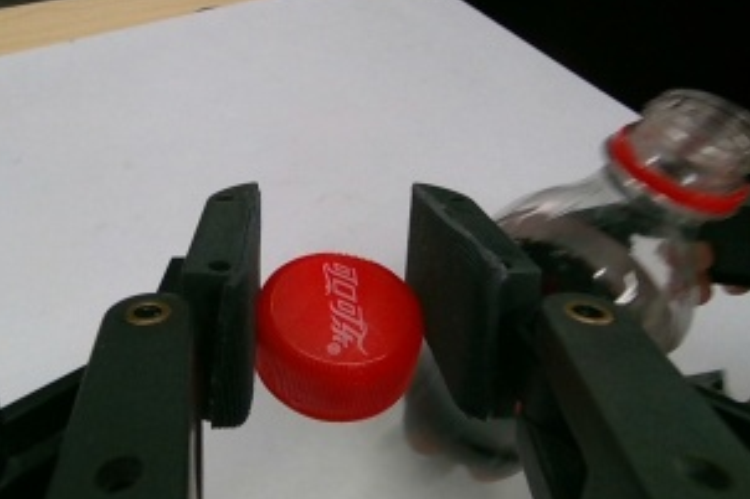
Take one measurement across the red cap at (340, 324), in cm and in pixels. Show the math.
Physical size: about 3.0 cm
Opposite edges: (340, 254), (340, 420)
Size in the image = 420 - 254 = 166 px
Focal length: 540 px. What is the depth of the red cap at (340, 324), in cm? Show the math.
Distance from the camera = focal length * physical size / size in the image = 540 * 3.0 / 166 = 9.8 cm
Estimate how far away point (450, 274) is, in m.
0.09
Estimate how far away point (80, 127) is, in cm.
34.8
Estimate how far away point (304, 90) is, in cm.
41.8
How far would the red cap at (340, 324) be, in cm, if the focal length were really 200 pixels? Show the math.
Distance from the camera = focal length * physical size / size in the image = 200 * 3.0 / 166 = 3.6 cm
